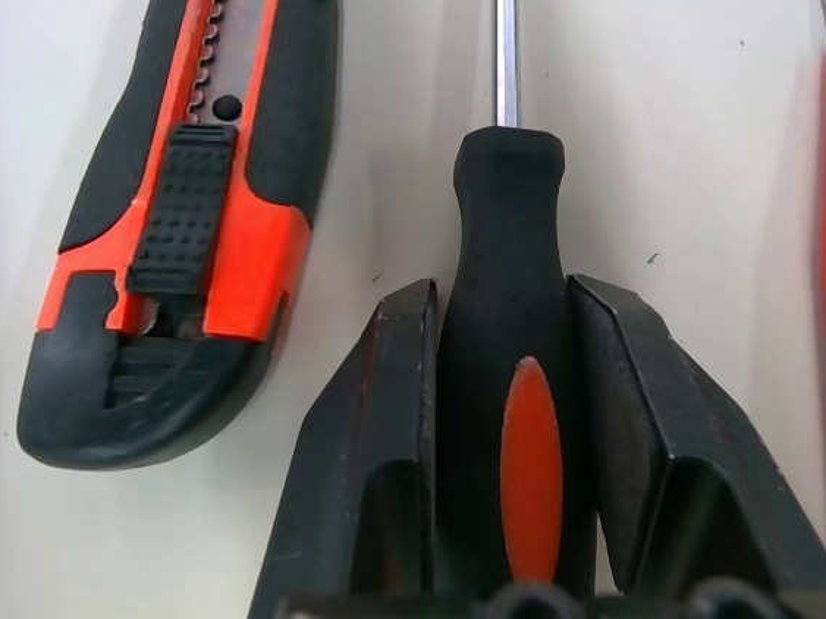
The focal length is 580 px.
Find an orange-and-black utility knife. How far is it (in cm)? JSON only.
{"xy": [188, 229], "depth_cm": 8.7}
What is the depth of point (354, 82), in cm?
11.3
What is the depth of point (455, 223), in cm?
10.6
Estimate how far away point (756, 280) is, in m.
0.106
